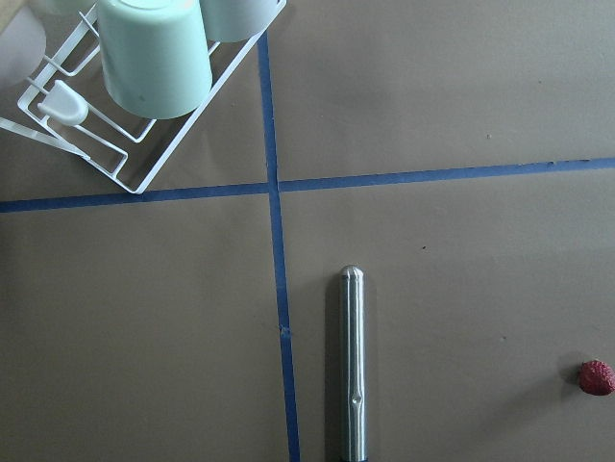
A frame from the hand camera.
Question: Estimate the camera's range to the cup rack seen at 176,141. Write numbers in words.
Answer: forty centimetres

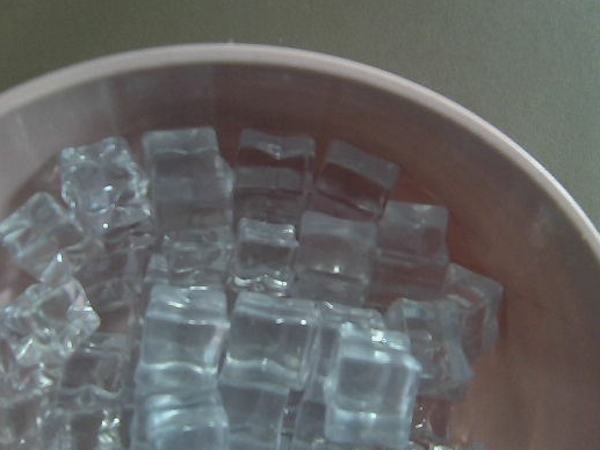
Question: Estimate the camera's range to the spot at pixel 420,15. Write numbers in words.
Answer: twenty centimetres

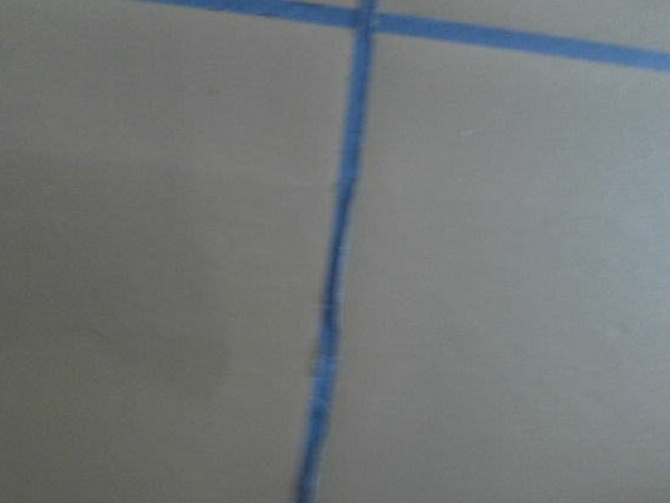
Question: Estimate the camera's range to the spot at pixel 465,369. Write numbers in words.
Answer: twenty-six centimetres

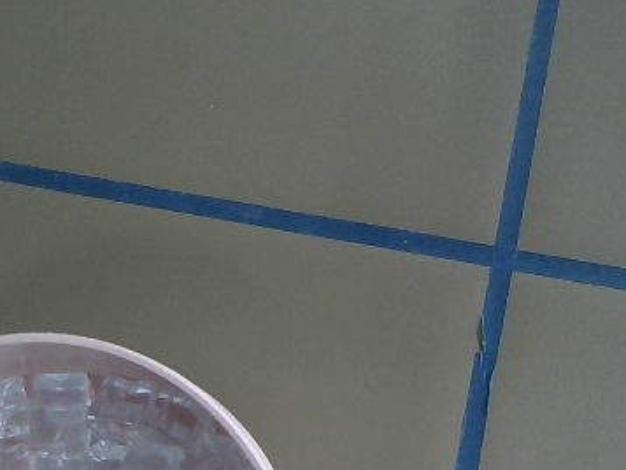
Question: Estimate the camera's range to the pink bowl seen at 265,467. Write numbers in words.
Answer: twenty-nine centimetres

